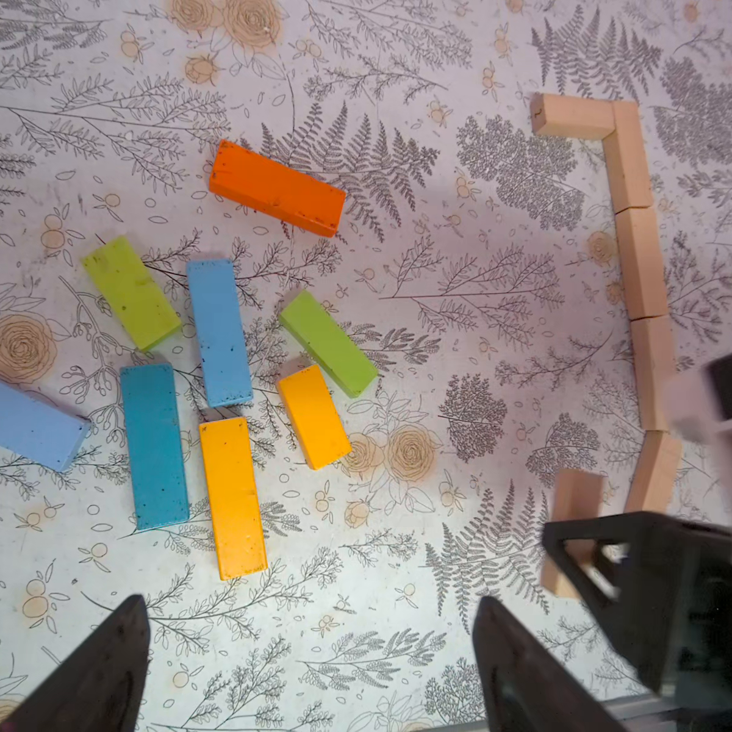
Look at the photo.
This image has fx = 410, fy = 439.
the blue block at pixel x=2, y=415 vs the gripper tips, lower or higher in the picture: Higher
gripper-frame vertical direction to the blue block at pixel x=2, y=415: Down
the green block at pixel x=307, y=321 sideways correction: 5mm left
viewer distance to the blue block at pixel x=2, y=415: 221mm
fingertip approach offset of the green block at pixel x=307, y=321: 197mm
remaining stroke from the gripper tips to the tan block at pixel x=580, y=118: 337mm
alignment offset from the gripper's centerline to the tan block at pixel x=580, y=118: 224mm right, 117mm up
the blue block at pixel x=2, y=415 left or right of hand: Left
